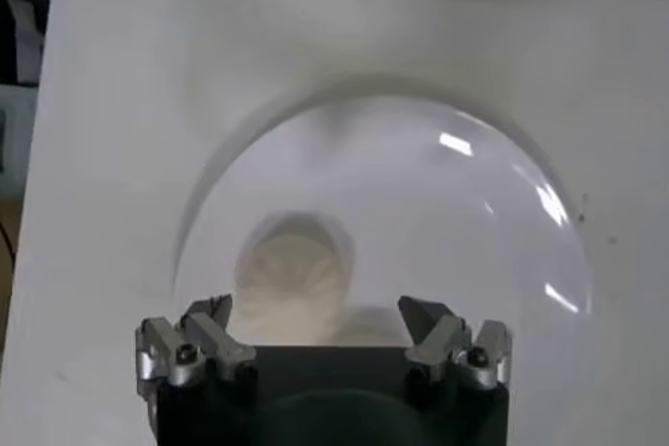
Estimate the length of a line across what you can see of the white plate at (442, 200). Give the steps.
Real size ~ 30.4 cm
Opposite edges: (226, 171), (587, 318)
Size in the image = sqrt((587 - 226)**2 + (318 - 171)**2) = 390 px
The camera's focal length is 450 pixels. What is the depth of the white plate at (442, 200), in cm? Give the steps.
Distance = focal length * real size / size in the image = 450 * 30.4 / 390 = 35.1 cm
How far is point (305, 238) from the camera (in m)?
0.345
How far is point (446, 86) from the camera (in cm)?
35.9
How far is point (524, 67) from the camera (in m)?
0.363
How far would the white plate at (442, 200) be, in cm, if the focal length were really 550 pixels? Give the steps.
Distance = focal length * real size / size in the image = 550 * 30.4 / 390 = 42.9 cm
